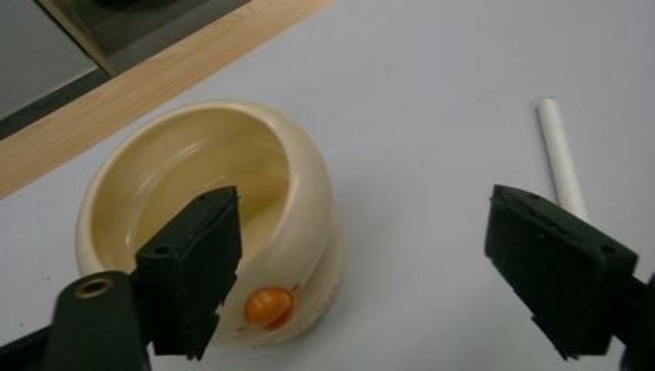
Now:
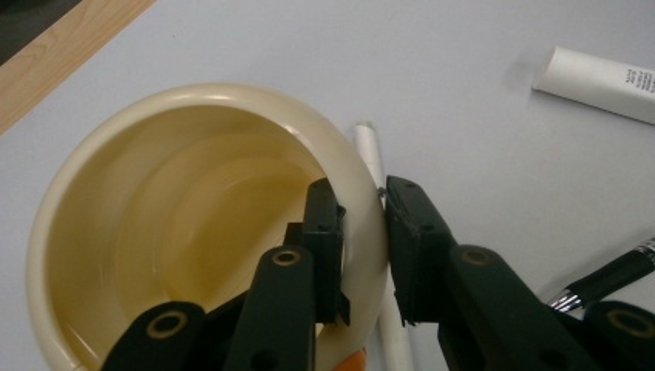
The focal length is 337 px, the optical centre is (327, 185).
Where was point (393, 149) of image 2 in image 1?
[569, 123]
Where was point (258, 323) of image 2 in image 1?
on the gripper
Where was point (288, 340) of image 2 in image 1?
on the gripper
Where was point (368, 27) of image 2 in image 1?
[541, 30]
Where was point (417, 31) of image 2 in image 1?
[587, 38]
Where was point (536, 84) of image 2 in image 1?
out of view
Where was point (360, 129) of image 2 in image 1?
[547, 101]
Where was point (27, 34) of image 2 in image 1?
[140, 31]
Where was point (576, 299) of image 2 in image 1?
out of view
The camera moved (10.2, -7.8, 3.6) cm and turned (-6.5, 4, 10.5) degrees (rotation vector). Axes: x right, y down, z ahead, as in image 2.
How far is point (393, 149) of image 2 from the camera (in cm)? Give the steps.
Match in image 1: (569, 123)
Lens distortion: small
Without the rotation = (569, 123) rotated by (6.5, -4, -10.5) degrees = (524, 45)
Shift in x = 524 - 393 = 131 px
Pixels from centre = 524 - 327 = 197 px
Depth = (focal length · move right - pixels from centre · move ahead) / shift = (337 · 10.2 - 197 · 3.6) / 131 = (3437.4 - 709.2) / 131 = 2728.2 / 131 = 20.8 cm
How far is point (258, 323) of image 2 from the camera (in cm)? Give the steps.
Match in image 1: it moves with the camera, so can't triangulate
Depth by eye ≈ 5.3 cm
